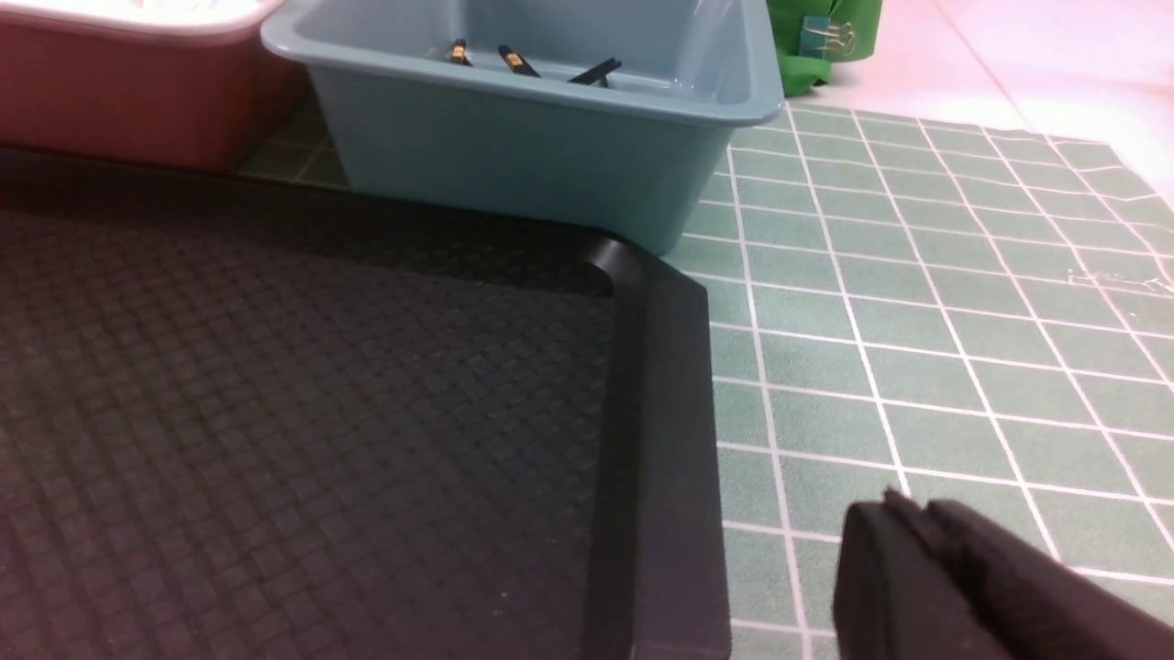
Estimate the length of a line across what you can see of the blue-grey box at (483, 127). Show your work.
True span ~ 19.1 cm
Opposite edges: (327, 127), (748, 127)
Apparent span = 748 - 327 = 421 px
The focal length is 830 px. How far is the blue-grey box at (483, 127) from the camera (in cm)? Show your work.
Depth = focal length * true span / apparent span = 830 * 19.1 / 421 = 37.7 cm
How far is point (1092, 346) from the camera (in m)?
0.41
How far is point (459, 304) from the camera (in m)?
0.37
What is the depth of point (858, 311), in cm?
41.2
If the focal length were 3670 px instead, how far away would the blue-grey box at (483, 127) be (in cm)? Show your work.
Depth = focal length * true span / apparent span = 3670 * 19.1 / 421 = 166.5 cm
